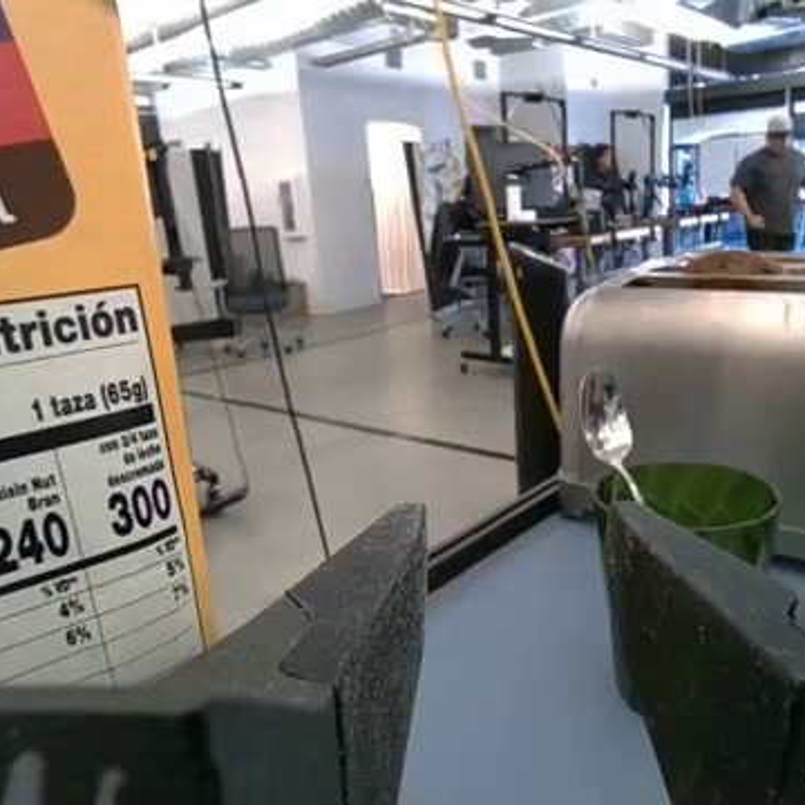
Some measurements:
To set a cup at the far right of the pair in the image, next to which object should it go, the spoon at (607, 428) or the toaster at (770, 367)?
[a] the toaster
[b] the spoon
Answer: [a]
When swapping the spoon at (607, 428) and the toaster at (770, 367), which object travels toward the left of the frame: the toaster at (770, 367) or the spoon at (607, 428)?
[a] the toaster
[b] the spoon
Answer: [a]
